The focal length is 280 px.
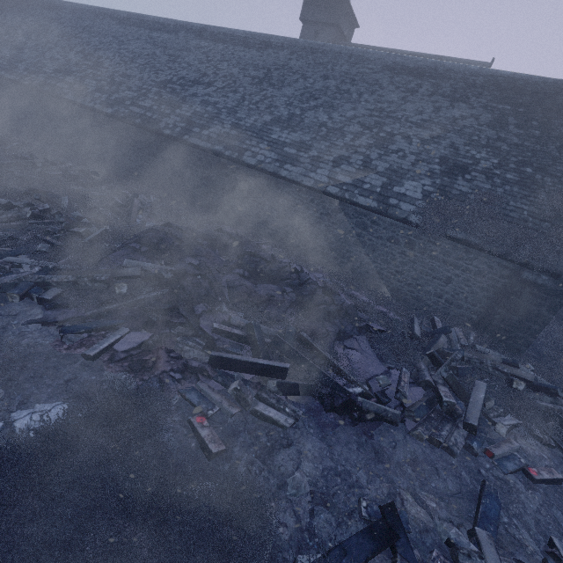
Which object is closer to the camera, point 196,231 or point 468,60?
point 196,231

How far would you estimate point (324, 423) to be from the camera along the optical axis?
4805mm

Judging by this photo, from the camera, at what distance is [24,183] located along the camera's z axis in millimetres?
9609

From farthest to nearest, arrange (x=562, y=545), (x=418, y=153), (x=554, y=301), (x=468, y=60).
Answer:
(x=468, y=60) → (x=418, y=153) → (x=554, y=301) → (x=562, y=545)

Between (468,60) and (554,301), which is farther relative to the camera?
(468,60)

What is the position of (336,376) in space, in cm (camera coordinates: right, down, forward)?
(107, 184, 548)

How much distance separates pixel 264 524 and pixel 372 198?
30.7ft

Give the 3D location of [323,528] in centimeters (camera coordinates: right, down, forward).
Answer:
(50, 297, 339)

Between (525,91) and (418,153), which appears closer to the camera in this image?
(418,153)

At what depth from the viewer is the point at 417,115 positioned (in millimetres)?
11398

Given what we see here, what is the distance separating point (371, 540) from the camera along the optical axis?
10.7 ft

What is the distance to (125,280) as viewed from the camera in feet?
20.4

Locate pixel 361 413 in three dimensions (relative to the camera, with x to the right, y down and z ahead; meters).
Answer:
(1.43, 2.37, 5.07)

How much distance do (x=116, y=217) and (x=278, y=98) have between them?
30.0 ft

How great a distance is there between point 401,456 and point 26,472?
194 inches

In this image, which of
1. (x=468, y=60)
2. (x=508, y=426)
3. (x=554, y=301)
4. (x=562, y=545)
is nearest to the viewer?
(x=562, y=545)

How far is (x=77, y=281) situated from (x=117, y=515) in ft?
14.2

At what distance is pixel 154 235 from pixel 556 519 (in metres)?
9.88

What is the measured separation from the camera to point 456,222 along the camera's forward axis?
28.5 feet

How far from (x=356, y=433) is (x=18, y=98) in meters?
26.6

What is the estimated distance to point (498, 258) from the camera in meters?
8.58

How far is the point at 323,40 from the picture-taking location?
80.5ft

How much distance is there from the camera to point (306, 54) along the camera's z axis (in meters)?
14.9
